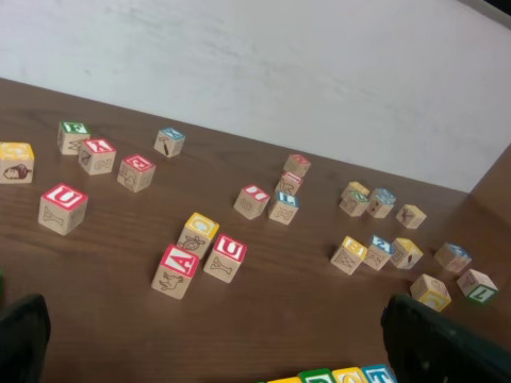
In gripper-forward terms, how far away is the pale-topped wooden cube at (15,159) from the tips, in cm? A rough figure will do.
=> The pale-topped wooden cube at (15,159): 24 centimetres.
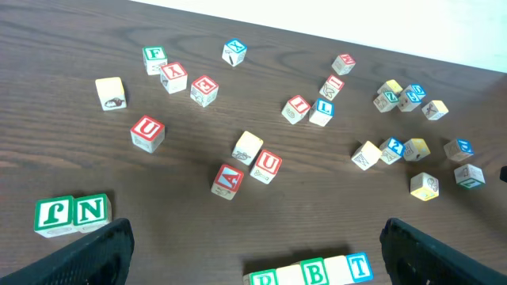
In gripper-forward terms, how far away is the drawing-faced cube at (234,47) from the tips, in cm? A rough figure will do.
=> The drawing-faced cube at (234,47): 41 centimetres.
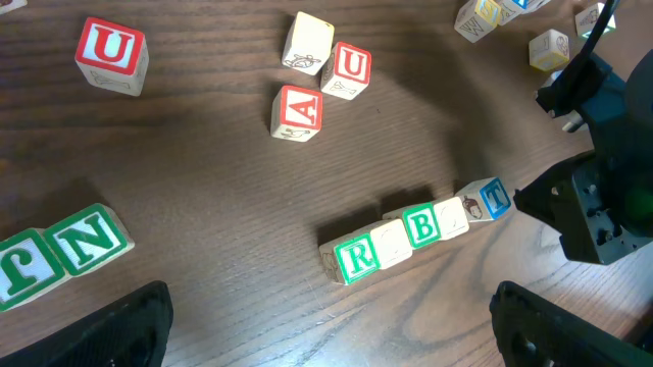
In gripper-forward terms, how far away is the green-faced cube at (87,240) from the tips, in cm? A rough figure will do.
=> The green-faced cube at (87,240): 7 centimetres.
